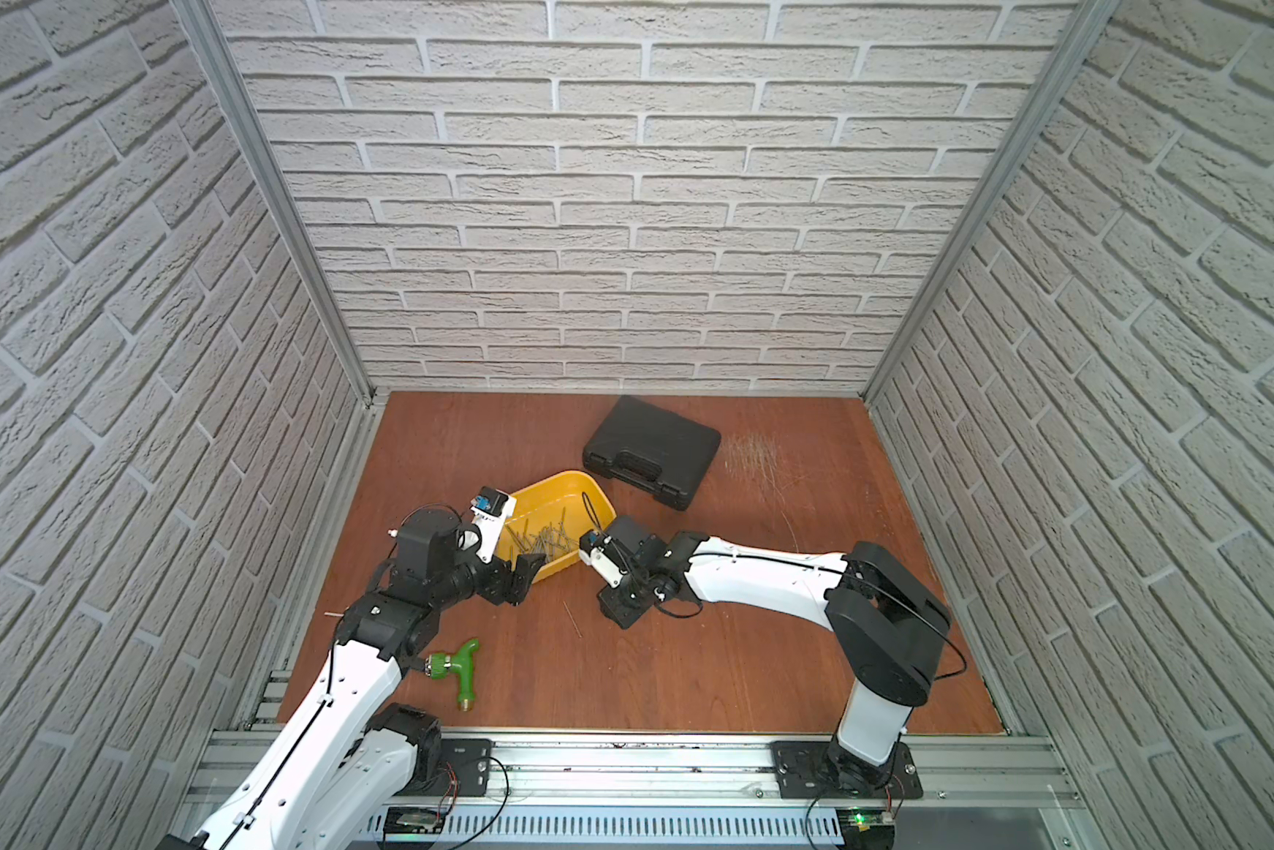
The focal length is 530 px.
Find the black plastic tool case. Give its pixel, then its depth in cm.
(669, 454), 104.3 cm
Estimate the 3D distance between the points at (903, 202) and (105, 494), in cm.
123.3
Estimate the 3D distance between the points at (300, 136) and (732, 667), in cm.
109.3
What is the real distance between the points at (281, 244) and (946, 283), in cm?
122.3
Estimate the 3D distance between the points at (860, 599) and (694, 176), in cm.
72.4
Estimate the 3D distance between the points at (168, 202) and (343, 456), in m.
0.596
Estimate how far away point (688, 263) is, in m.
1.020
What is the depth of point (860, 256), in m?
1.005
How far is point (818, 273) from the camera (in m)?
1.031
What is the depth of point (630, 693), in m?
0.826
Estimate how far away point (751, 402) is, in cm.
122.7
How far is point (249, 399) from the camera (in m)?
0.846
